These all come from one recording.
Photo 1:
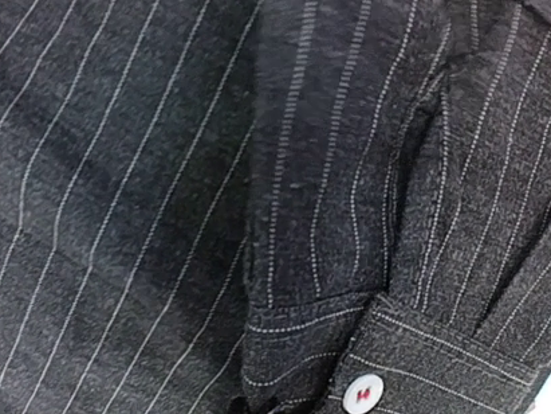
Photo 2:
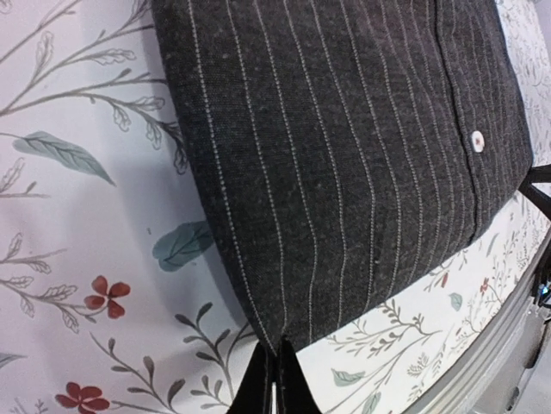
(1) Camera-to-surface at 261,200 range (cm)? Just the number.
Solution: 9.2
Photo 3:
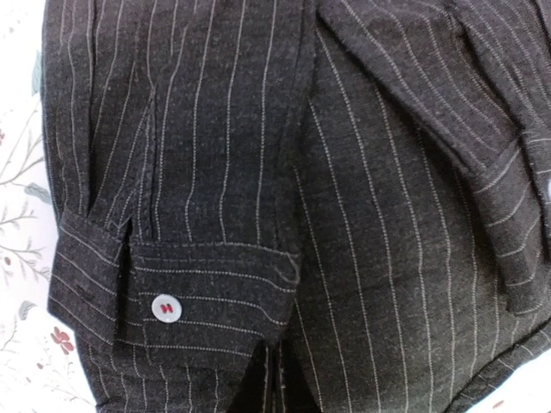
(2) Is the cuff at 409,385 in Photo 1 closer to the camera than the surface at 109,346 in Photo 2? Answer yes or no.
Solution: No.
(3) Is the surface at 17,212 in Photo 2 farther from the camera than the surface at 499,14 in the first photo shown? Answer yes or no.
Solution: No.
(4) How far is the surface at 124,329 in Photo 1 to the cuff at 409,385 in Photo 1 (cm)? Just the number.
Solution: 7.9
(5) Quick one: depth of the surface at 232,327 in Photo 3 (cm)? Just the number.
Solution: 9.2
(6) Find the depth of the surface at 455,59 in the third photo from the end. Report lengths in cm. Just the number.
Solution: 9.8
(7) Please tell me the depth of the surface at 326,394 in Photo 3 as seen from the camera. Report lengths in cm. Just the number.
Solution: 9.7
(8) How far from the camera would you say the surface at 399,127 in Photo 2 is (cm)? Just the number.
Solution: 11.3
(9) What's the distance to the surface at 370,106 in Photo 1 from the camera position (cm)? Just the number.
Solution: 10.3
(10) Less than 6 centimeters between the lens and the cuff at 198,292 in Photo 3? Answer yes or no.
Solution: No.
